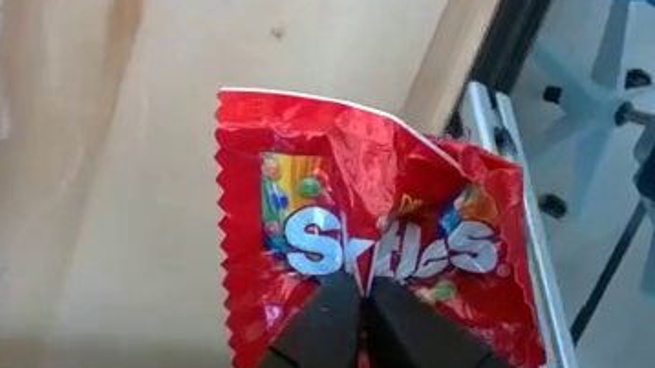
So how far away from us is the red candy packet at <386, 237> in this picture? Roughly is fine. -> 4 inches.
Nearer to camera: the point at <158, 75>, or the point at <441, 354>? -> The point at <441, 354>.
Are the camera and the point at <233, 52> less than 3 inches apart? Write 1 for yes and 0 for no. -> 0
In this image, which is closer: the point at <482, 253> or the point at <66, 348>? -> The point at <482, 253>.
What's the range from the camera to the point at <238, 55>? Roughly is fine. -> 6 inches.
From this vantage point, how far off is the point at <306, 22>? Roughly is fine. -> 6 inches.
